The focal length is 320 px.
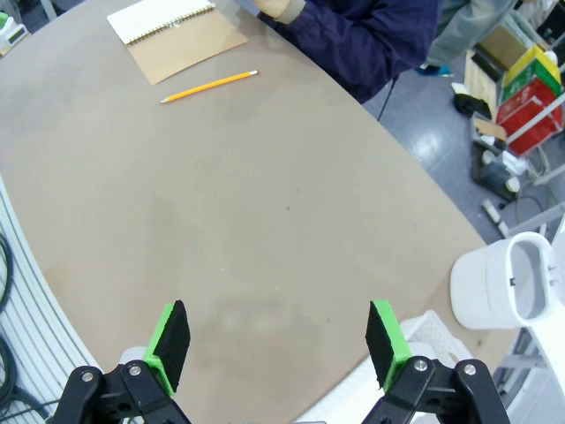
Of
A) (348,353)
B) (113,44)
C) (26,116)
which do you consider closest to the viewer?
(348,353)

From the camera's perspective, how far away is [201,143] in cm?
48.0

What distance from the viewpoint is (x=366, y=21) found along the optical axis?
50.4cm

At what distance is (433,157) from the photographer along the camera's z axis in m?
1.612

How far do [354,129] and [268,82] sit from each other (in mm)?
171

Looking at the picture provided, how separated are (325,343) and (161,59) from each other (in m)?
0.560

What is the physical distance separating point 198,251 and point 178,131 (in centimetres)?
19.7

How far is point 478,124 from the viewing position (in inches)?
65.40

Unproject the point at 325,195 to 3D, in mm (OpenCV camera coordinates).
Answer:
(64, -36, 482)

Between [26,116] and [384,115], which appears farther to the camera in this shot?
[384,115]

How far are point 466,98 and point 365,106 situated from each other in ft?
2.509

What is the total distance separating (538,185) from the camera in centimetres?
172.7

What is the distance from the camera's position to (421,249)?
47.9 centimetres

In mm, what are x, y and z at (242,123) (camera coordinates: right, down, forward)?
(-65, -156, 500)

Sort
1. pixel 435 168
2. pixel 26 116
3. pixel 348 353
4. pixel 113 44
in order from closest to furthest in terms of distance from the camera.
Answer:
pixel 348 353 → pixel 26 116 → pixel 113 44 → pixel 435 168

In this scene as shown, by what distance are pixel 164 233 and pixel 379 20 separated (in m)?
0.517

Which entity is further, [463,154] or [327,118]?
[463,154]

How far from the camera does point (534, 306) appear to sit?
38.1 cm

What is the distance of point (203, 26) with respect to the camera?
1.826ft

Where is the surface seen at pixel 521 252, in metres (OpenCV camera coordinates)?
(0.383, 0.052, 0.412)

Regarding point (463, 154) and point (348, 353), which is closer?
point (348, 353)

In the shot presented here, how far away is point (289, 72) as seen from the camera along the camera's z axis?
0.544 metres

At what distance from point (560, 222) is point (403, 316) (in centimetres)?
218.7
